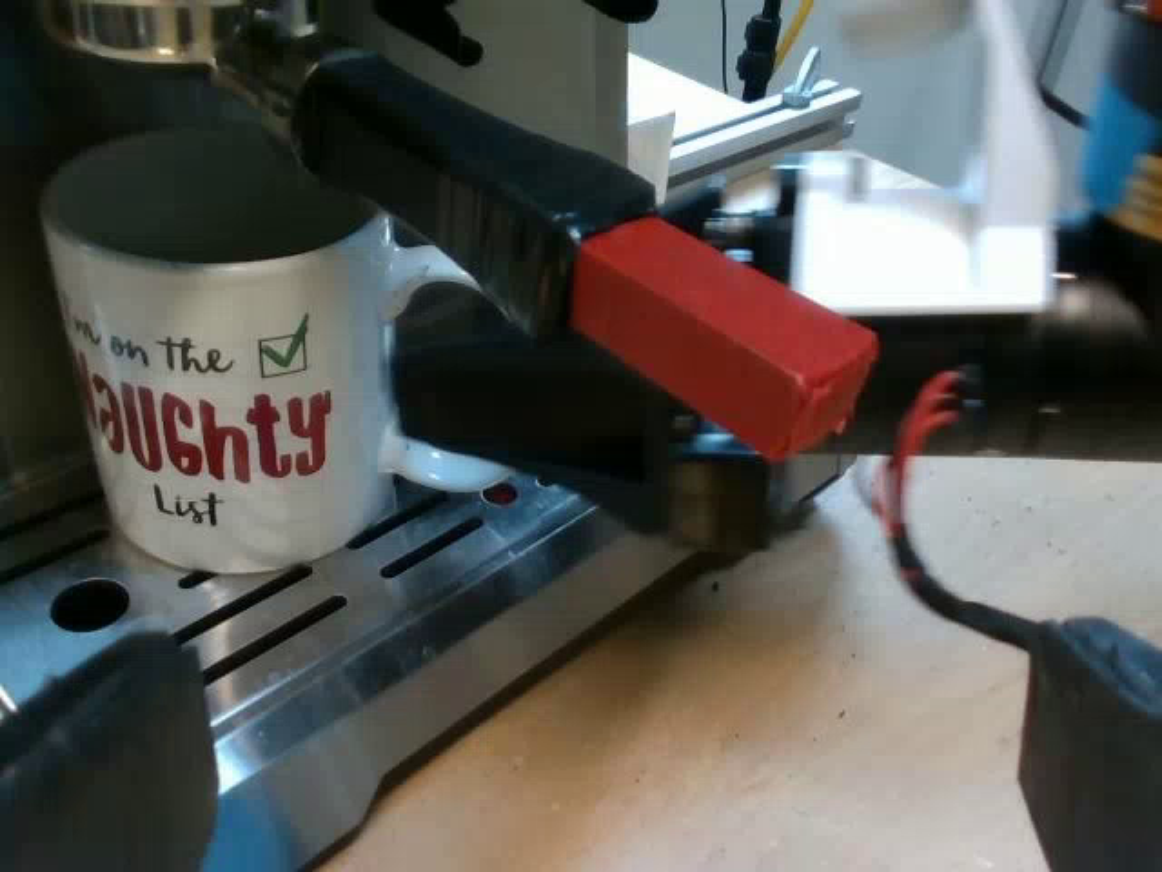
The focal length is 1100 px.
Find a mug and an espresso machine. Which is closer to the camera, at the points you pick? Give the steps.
Mug: at (202, 364), depth: about 25.3 cm
Espresso machine: at (507, 93), depth: about 38.1 cm
Compare the depths: 25.3 < 38.1
Closer: mug
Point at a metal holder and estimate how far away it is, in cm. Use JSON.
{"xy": [547, 237], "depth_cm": 17.5}
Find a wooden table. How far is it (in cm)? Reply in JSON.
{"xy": [765, 725], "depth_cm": 34.5}
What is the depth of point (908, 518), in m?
0.434
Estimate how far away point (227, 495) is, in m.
0.277
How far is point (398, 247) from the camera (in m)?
0.276
